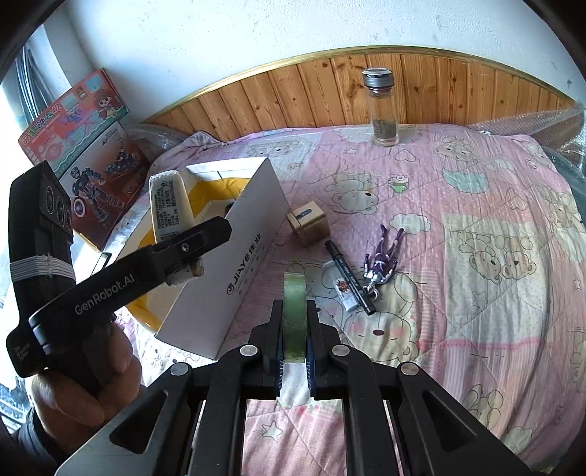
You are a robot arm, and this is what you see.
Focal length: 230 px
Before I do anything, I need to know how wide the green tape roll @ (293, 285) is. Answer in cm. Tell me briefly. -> Close to 1.1 centimeters.
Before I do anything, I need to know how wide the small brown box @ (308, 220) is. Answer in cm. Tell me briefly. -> Close to 5.2 centimeters.
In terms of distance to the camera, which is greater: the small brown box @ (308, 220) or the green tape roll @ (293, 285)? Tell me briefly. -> The small brown box is the more distant one.
